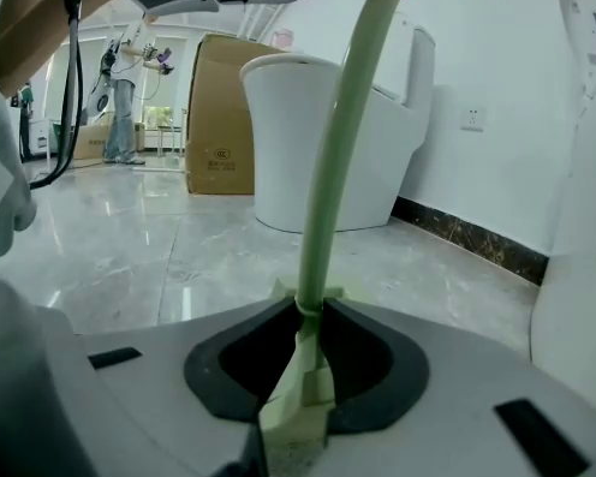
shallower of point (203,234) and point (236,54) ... Point (203,234).
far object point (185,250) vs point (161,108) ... Point (161,108).
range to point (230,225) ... 467 mm.
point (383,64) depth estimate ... 391 mm.
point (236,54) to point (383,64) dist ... 552 mm.
